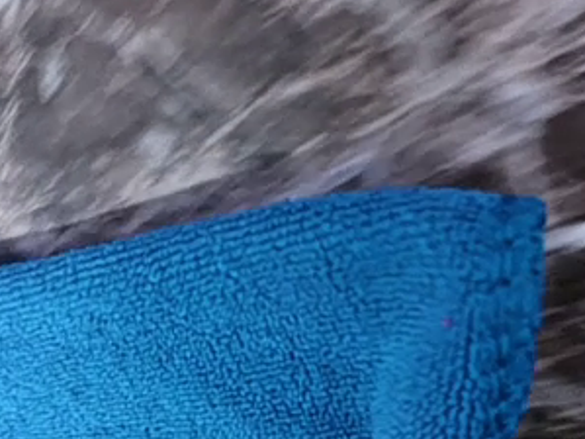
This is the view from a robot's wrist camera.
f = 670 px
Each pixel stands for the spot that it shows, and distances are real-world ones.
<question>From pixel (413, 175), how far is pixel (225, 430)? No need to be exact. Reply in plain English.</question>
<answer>That's roughly 2 inches.</answer>
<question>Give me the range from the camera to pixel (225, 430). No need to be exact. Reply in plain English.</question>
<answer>Maybe 4 inches.</answer>
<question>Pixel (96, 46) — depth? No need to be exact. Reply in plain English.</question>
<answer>That's 4 inches.</answer>
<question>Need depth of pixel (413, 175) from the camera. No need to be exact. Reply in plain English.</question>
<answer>The depth is 3 inches.</answer>
